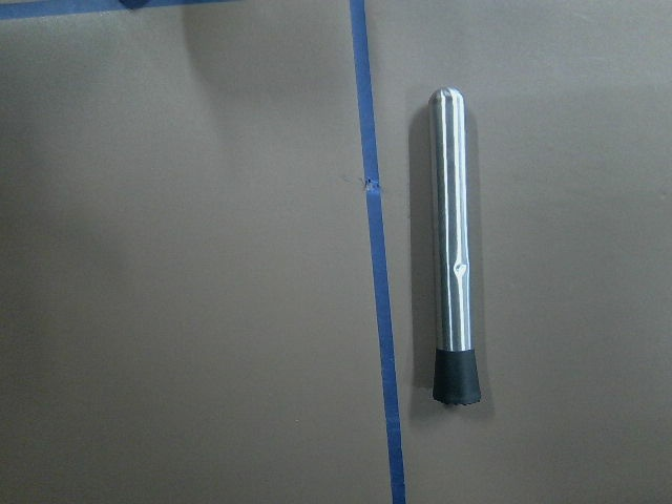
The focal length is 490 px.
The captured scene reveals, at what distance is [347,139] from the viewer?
1.089ft

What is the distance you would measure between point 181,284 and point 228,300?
0.034 m

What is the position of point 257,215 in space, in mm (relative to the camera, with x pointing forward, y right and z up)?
(332, -53, 27)

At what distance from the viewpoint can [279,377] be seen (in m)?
0.339

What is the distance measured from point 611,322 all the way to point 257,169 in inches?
10.72

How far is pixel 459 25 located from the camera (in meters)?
0.332

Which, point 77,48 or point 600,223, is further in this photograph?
point 600,223

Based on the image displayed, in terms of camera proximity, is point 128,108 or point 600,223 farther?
point 600,223

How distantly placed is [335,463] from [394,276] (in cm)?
13.8

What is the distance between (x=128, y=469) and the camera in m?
0.337

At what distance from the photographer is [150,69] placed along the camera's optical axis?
0.322 metres

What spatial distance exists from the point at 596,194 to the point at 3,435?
1.451 ft

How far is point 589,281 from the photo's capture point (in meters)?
0.347

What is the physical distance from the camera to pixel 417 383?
1.130ft

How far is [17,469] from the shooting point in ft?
1.091

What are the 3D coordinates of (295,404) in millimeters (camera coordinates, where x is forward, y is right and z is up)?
(341, -29, -104)

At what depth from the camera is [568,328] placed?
348mm

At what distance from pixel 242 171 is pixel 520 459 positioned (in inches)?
11.16

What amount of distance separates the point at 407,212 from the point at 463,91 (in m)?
0.091

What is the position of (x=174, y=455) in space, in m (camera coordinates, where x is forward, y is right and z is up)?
(0.338, -0.112, -0.139)
